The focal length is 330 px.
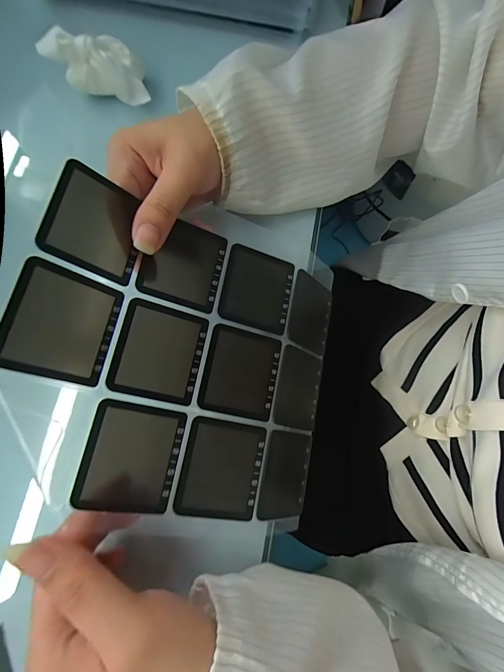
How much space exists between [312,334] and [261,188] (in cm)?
15.5

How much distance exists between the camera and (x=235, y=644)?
0.148 meters

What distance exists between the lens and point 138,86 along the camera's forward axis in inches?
11.25

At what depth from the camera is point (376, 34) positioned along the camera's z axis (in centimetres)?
23.7

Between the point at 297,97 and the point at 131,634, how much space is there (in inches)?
11.48

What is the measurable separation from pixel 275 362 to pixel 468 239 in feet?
0.599

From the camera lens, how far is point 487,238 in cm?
23.8

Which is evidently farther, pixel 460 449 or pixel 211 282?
pixel 460 449

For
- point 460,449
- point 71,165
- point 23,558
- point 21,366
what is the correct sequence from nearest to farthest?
point 23,558, point 21,366, point 71,165, point 460,449

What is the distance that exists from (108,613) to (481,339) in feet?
0.925

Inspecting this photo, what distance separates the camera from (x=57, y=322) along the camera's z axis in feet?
0.555

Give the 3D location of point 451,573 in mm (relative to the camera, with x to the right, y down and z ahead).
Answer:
(139, 165, 232)

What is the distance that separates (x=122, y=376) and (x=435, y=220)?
0.323 m

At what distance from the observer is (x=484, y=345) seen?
24.8cm

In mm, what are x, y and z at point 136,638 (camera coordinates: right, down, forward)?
(-45, 117, 129)

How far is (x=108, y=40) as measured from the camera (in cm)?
27.2

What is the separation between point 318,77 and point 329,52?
0.022 meters

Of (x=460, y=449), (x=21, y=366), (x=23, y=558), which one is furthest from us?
(x=460, y=449)

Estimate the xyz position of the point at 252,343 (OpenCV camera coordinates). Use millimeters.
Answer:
(0, 5, 222)

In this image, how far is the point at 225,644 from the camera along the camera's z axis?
0.146 meters

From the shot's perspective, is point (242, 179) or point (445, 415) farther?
point (445, 415)

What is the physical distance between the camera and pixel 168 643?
13.4cm

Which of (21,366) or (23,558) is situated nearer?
(23,558)
